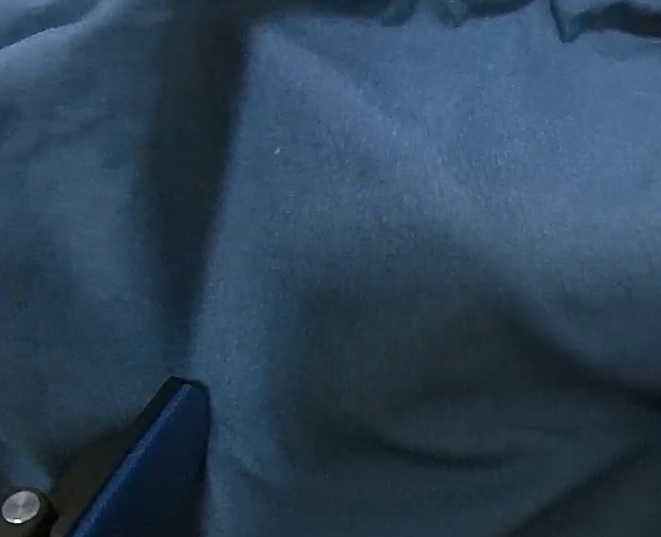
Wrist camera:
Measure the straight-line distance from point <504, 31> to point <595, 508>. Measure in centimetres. 11.5 centimetres
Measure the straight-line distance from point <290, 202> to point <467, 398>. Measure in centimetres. 5.0 centimetres
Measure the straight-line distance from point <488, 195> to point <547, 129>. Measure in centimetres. 2.5 centimetres
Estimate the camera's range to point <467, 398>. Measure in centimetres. 10.6 centimetres
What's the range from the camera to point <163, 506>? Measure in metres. 0.094 metres
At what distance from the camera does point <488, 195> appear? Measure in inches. 4.4 inches
